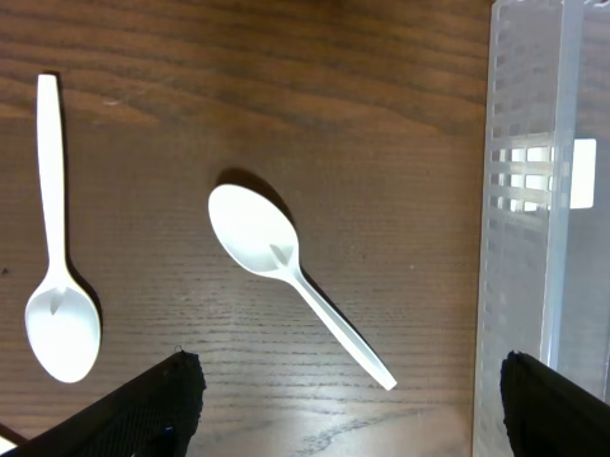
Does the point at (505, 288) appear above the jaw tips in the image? Yes.
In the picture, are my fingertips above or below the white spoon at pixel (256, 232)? The fingertips appear below the white spoon at pixel (256, 232) in the picture.
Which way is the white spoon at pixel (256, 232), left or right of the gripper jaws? Left.
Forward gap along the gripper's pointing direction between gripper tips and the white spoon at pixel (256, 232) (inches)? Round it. 5 inches from the fingertips.
